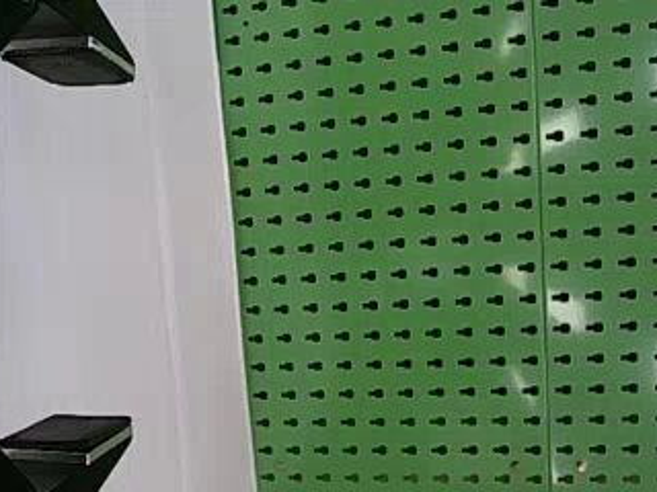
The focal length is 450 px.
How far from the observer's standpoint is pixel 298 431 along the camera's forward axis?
72.4 cm

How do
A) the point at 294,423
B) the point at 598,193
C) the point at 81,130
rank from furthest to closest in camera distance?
the point at 294,423 → the point at 598,193 → the point at 81,130

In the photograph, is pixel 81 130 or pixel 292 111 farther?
pixel 292 111

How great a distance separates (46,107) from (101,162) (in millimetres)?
80

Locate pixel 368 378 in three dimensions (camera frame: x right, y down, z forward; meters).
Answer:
(0.063, 0.208, 0.692)

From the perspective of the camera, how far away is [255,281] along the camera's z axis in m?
0.709

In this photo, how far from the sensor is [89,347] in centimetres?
51.5

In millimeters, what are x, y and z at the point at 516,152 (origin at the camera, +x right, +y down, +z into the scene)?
(272, -135, 629)

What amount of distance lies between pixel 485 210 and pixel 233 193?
385 mm

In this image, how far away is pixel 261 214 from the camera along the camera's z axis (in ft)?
2.285

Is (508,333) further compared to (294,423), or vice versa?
(294,423)

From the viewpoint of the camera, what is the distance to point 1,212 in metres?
0.504

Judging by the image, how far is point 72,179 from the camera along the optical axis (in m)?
0.497

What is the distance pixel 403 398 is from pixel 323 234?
0.939 feet

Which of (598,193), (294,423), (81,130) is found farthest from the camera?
(294,423)

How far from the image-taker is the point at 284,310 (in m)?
0.705

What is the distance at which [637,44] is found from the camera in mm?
592

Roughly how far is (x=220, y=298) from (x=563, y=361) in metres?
0.520

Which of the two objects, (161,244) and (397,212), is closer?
(161,244)

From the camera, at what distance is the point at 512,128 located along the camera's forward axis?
626 millimetres

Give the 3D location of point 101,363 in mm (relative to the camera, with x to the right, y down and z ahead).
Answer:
(-261, 137, 520)

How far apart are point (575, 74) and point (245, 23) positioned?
489mm

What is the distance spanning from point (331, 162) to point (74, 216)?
1.135 feet
